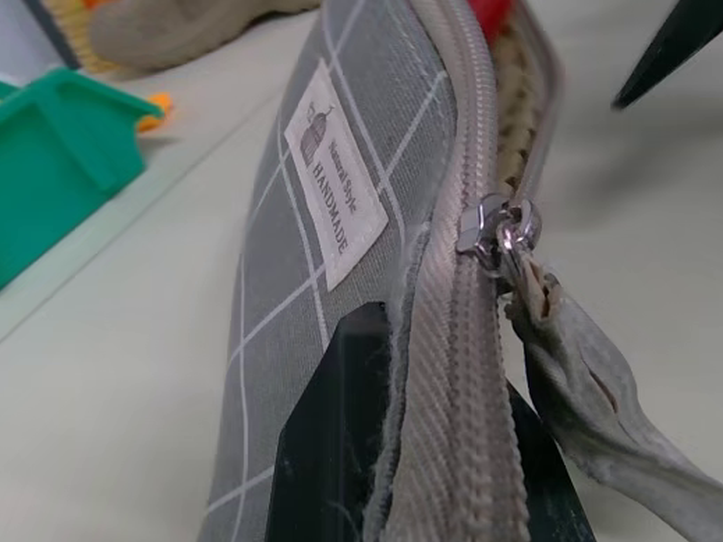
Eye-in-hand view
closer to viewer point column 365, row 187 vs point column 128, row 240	Point column 365, row 187.
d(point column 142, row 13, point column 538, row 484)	52.8 cm.
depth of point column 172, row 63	49.7 cm.
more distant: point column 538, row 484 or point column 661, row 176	Point column 661, row 176.
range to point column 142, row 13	47.6 cm.
